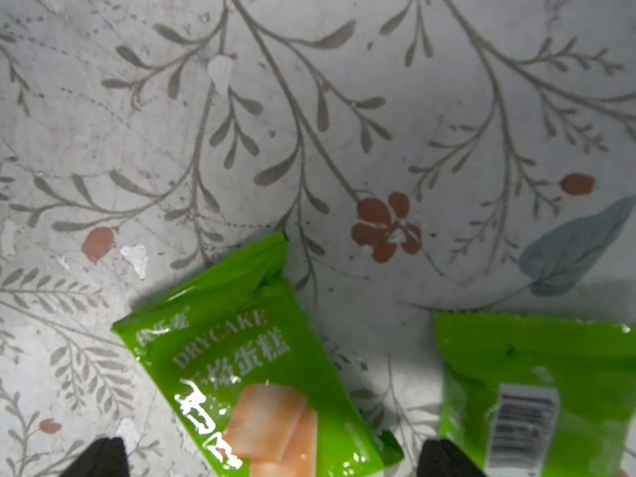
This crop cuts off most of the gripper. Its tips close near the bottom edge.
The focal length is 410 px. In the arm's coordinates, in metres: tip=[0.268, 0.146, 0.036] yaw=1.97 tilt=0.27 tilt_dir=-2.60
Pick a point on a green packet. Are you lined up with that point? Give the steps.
Green packet: at (227, 349)
Spot straight below the gripper: (280, 416)
Gap right in the picture ≈ -0.014 m
Gap up in the picture ≈ 0.018 m
Picture right, in the arm's axes = (cos(yaw), sin(yaw)) = (cos(1.97), sin(1.97)) = (-0.389, 0.921)
Picture up, in the arm's axes = (-sin(yaw), cos(yaw)) = (-0.921, -0.389)
Move = gap right × picture right + gap up × picture up = -0.014 × (-0.389, 0.921) + 0.018 × (-0.921, -0.389) = (-0.011, -0.020) m
New position = tip + move = (0.268, 0.146) + (-0.011, -0.020) = (0.257, 0.126) m
Length of the move = √((-0.011)² + (-0.020)²) = 0.023 m
Lined up (within 0.02 m)? 0.023 ≥ 0.02, so no
